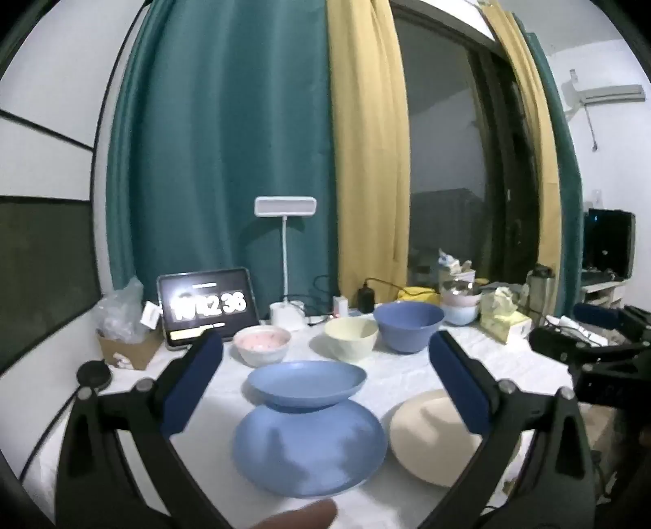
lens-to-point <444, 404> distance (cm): 31.5
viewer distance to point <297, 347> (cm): 55.8
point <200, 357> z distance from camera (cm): 8.5
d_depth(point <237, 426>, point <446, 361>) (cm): 17.9
